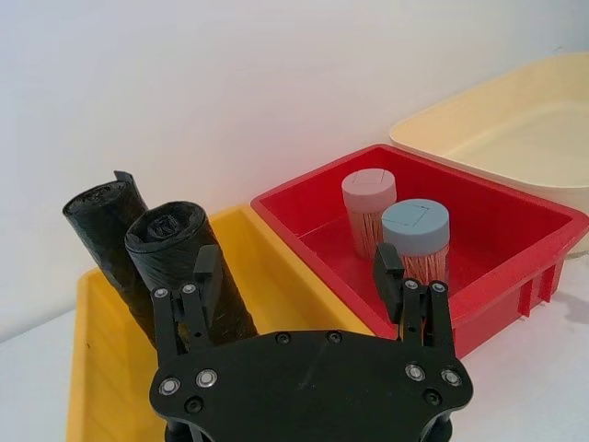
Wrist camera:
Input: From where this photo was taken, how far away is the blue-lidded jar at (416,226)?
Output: ~28.6 centimetres
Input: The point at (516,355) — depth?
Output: ~27.4 centimetres
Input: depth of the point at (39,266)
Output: ~37.8 centimetres
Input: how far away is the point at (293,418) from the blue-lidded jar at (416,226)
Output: ~22.0 centimetres
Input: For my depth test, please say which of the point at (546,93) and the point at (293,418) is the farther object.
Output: the point at (546,93)
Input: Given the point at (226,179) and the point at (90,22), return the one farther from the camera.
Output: the point at (226,179)
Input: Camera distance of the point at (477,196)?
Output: ~34.2 centimetres
